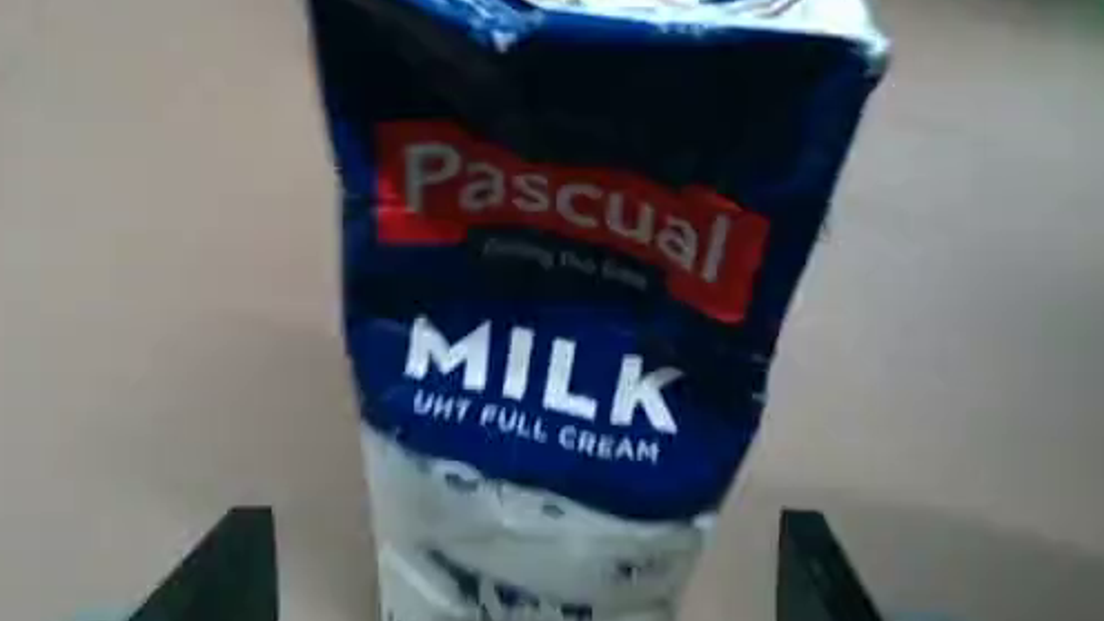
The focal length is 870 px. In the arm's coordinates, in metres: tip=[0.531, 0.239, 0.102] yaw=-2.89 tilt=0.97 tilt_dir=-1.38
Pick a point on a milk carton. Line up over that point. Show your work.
Milk carton: at (588, 299)
Going straight down, the gripper lands at: (529, 547)
Offset right in the picture ~ 0.006 m
Offset up in the picture ~ 0.011 m
Picture right, in the arm's axes = (cos(yaw), sin(yaw)) = (cos(-2.89), sin(-2.89)) = (-0.969, -0.249)
Picture up, in the arm's axes = (-sin(yaw), cos(yaw)) = (0.249, -0.969)
Move = offset right * picture right + offset up * picture up = 0.006 * (-0.969, -0.249) + 0.011 * (0.249, -0.969) = (-0.003, -0.012) m
Target = tip + move = (0.531, 0.239) + (-0.003, -0.012) = (0.528, 0.227) m
Distance to move = sqrt((-0.003)**2 + (-0.012)**2) = 0.012 m
Already lined up (within 0.02 m)? 0.012 < 0.02, so yes
